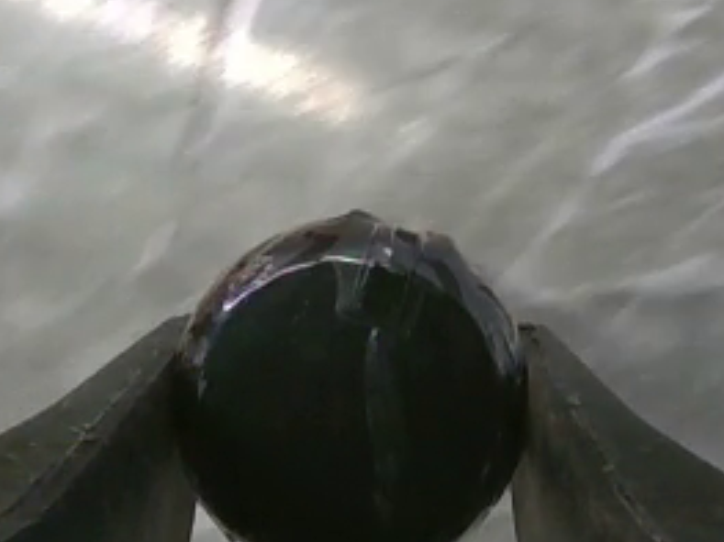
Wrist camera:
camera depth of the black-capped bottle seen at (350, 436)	12.0 cm
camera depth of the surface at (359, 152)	24.9 cm
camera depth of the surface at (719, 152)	24.3 cm
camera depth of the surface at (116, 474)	10.4 cm
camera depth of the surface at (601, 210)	24.6 cm
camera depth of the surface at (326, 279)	12.0 cm
